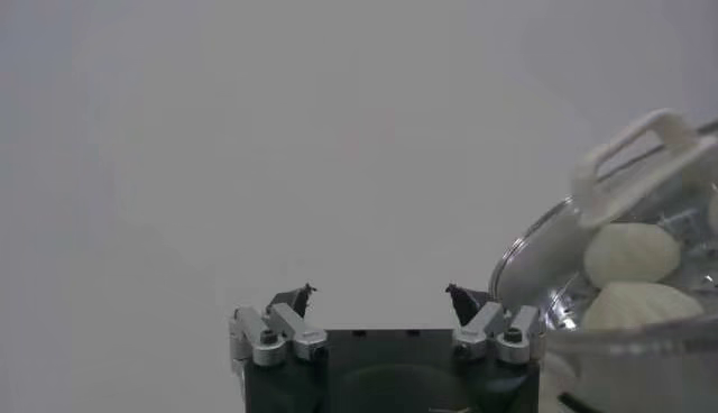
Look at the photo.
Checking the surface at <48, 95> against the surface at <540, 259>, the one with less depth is the surface at <540, 259>.
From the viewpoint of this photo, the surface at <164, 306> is 0.528 m away.
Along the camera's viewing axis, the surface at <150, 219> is 0.520 m out.
